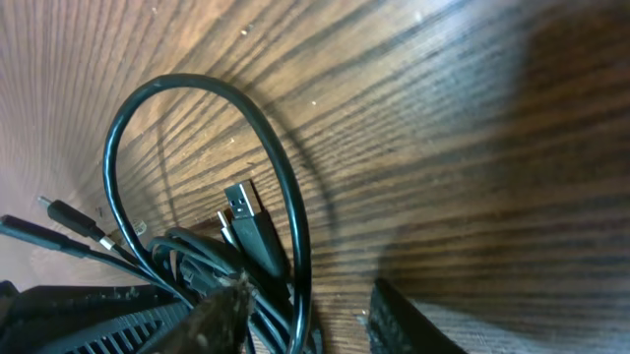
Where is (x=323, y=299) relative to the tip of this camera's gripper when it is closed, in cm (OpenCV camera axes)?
(0.4, 1.2, 2.6)

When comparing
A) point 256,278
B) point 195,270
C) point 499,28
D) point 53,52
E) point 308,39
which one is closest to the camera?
point 499,28

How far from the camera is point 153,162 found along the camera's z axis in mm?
161

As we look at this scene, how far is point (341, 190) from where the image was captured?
0.317 ft

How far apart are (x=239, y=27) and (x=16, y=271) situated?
85.6 centimetres

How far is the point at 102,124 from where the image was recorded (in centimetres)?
18.1

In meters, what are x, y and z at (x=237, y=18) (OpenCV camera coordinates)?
(-0.023, -0.048, 0.096)

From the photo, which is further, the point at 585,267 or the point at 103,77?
the point at 103,77

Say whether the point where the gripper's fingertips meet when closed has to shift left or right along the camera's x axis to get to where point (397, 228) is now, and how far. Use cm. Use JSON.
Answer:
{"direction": "right", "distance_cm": 2.4}

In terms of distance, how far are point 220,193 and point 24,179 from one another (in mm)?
369

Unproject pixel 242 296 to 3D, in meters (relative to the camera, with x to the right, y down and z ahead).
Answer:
(-0.018, 0.031, 0.083)

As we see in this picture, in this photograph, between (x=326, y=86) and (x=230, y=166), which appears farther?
(x=230, y=166)

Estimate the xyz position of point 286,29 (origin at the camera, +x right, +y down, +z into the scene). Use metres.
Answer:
(-0.007, -0.040, 0.088)

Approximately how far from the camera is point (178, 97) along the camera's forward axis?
0.129 metres

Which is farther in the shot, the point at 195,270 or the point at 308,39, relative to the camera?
the point at 195,270

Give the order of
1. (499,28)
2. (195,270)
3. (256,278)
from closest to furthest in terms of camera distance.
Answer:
(499,28)
(256,278)
(195,270)

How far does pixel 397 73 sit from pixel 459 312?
6.7cm

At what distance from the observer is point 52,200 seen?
1.041 feet

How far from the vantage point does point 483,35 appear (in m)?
0.062

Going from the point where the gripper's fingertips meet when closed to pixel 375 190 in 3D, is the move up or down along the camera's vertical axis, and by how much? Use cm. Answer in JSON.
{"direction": "up", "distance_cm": 3.1}

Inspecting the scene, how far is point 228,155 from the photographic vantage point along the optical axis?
12.3 centimetres

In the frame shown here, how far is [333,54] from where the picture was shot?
3.24 inches

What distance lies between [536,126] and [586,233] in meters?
0.024

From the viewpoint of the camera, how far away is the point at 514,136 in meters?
0.065

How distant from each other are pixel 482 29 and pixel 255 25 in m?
0.061

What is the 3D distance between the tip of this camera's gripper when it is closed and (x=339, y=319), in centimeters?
3.3

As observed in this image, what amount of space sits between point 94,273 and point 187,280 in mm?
236
